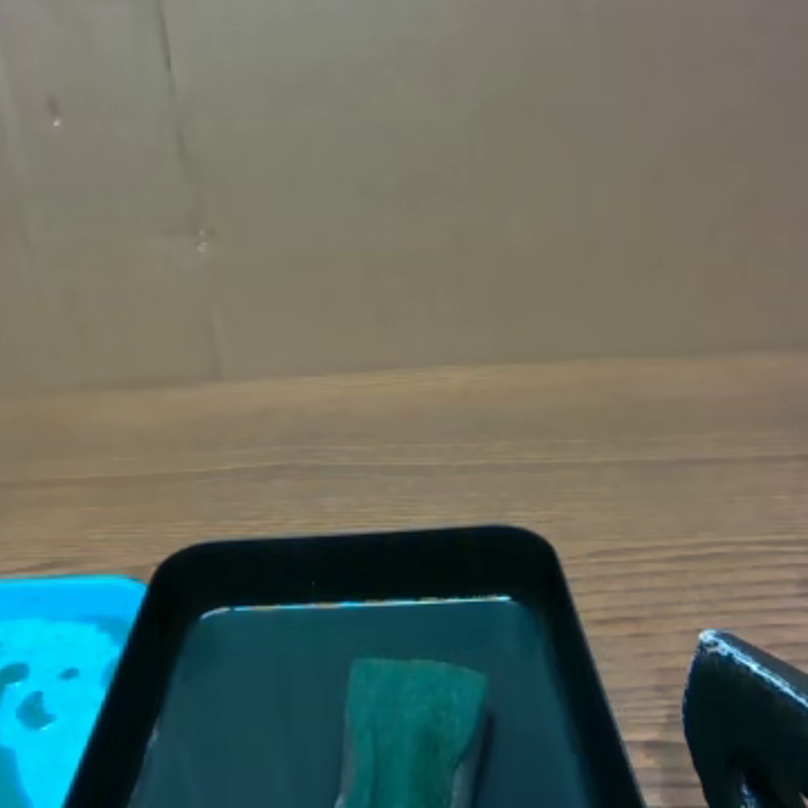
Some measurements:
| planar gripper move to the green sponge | 32 mm right, 158 mm down |
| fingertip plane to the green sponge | 138 mm |
